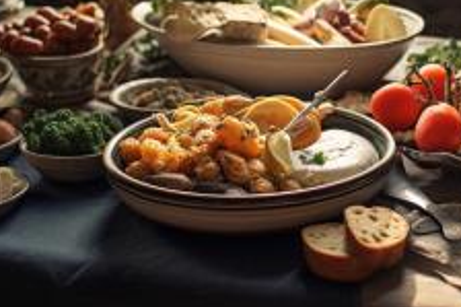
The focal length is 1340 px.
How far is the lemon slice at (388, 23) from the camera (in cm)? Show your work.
Edges: (364, 26), (406, 27)
Real size ≈ 8.5 cm
Apparent size = √((406 - 364)² + (27 - 26)²) = 42 px
Distance = focal length · real size / apparent size = 1340 · 8.5 / 42 = 271.2 cm
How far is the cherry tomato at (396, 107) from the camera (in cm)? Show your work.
Edges: (369, 107), (423, 107)
Real size ≈ 9.6 cm
Apparent size = 423 - 369 = 54 px
Distance = focal length · real size / apparent size = 1340 · 9.6 / 54 = 238.2 cm
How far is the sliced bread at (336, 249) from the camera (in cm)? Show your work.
Edges: (307, 267), (371, 267)
Real size ≈ 9.1 cm
Apparent size = 371 - 307 = 64 px
Distance = focal length · real size / apparent size = 1340 · 9.1 / 64 = 190.5 cm
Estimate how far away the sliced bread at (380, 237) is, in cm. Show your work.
Edges: (346, 235), (409, 235)
Real size ≈ 9.1 cm
Apparent size = 409 - 346 = 63 px
Distance = focal length · real size / apparent size = 1340 · 9.1 / 63 = 193.6 cm
